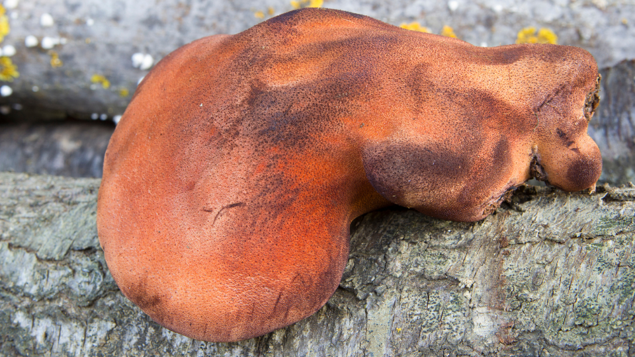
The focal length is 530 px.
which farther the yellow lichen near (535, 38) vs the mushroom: The yellow lichen
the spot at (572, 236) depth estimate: 0.156 metres
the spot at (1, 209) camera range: 0.202 metres
